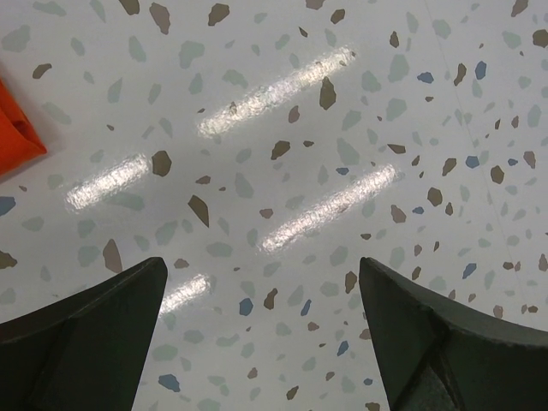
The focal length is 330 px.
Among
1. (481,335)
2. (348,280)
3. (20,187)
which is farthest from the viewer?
(348,280)

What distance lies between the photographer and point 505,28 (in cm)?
29.6

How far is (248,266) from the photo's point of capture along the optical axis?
0.276 metres

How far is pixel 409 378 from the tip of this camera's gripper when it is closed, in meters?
0.075

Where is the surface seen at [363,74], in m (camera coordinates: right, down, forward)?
(0.069, -0.110, 0.272)

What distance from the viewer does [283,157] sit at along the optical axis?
10.56 inches

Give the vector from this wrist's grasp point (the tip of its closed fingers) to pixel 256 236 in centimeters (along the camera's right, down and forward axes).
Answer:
(-1.1, -0.1, 12.6)

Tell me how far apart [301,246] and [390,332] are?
177 mm

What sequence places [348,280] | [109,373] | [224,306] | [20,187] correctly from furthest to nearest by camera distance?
[348,280] → [224,306] → [20,187] → [109,373]

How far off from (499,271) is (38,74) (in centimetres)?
43.3

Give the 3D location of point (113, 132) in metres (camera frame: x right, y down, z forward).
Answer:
(-0.119, -0.054, 0.236)

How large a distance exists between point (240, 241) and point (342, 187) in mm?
97

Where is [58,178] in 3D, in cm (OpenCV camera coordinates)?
(-15.6, -2.1, 23.3)

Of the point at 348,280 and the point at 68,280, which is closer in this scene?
the point at 68,280

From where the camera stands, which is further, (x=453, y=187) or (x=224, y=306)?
(x=453, y=187)

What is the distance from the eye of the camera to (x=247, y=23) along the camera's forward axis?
0.805ft

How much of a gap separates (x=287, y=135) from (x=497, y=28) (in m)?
0.216

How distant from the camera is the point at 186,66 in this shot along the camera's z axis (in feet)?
0.789

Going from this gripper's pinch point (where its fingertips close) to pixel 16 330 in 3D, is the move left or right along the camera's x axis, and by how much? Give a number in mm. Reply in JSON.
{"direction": "left", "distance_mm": 48}

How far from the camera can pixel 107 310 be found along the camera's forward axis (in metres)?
0.096

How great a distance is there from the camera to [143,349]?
12.2 cm

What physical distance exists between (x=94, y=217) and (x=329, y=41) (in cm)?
22.3

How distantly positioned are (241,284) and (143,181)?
11.3cm

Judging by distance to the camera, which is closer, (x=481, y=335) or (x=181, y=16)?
(x=481, y=335)

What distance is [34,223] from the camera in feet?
0.768

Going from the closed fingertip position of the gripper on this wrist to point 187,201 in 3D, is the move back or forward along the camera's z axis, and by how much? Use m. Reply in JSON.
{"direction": "forward", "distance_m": 0.108}

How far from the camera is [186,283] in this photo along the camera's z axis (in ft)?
0.875
